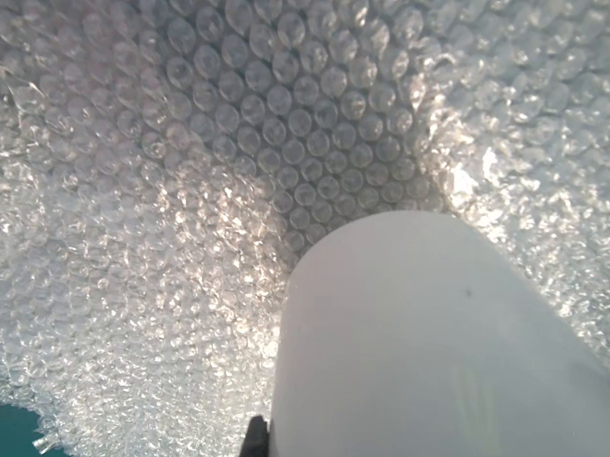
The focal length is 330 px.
Operator: For the log: distance between the spot at pixel [341, 75] and the bubble wrap seen at [168, 171]? No need to be exact. Write numbers in words.
Robot: seven centimetres
Operator: Which is the more faraway one, the bubble wrap seen at [168, 171] or the spot at pixel [212, 343]?
Robot: the spot at pixel [212, 343]
Operator: How far away does the spot at pixel [262, 298] sit from the point where this was shot? No need to be exact. Write numbers in words.
Robot: fourteen centimetres
Operator: Depth to the spot at pixel [22, 293], please. No need to be exact. Write numbers in words.
Robot: thirteen centimetres
Operator: Nearer to camera: the spot at pixel [160, 454], or the spot at pixel [296, 105]?
Robot: the spot at pixel [296, 105]
